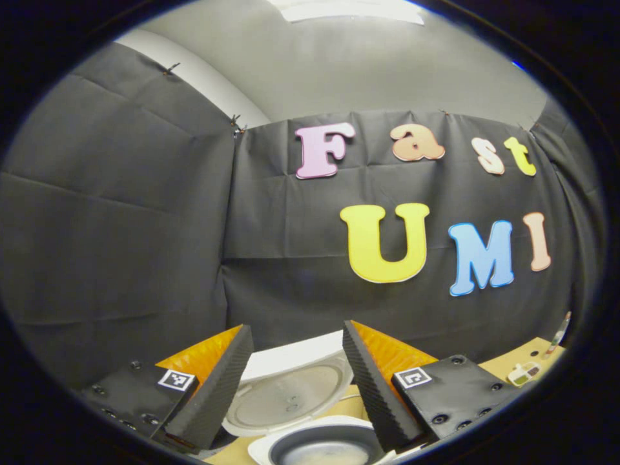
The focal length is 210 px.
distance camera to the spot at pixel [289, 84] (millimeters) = 1970
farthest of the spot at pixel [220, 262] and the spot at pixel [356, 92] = spot at pixel [356, 92]
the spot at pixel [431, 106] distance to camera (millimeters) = 1904
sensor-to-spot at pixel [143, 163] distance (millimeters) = 519
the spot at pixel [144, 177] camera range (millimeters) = 534
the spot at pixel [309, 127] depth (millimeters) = 1009
